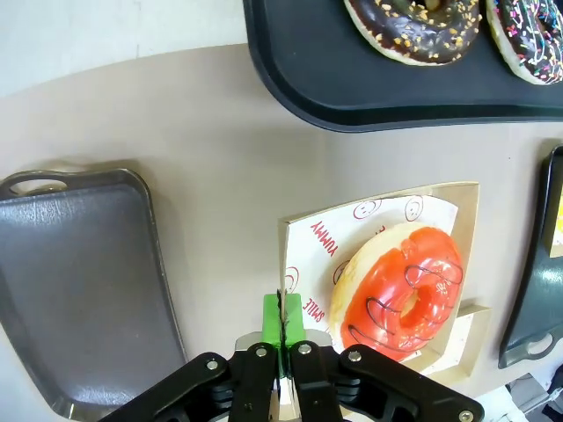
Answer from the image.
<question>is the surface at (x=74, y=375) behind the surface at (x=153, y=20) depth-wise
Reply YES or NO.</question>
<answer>YES</answer>
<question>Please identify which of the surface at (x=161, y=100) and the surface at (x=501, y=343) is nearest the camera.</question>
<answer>the surface at (x=161, y=100)</answer>
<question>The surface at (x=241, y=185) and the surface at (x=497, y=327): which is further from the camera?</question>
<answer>the surface at (x=497, y=327)</answer>
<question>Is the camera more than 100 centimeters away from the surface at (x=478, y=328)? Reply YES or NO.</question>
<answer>NO</answer>
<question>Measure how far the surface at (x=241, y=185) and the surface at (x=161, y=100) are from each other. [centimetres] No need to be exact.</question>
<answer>approximately 11 centimeters</answer>
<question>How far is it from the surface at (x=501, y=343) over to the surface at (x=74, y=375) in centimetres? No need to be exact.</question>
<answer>approximately 69 centimeters</answer>
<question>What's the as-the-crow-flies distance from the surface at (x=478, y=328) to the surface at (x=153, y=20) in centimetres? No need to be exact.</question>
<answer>approximately 58 centimeters</answer>
